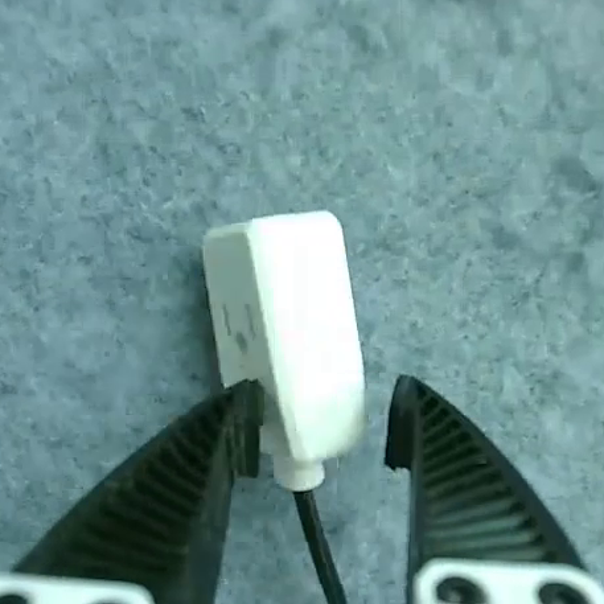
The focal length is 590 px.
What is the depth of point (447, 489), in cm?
9.4
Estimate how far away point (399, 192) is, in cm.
13.8
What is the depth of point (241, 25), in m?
0.13
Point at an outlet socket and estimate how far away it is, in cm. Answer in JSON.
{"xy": [282, 313], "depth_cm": 11.1}
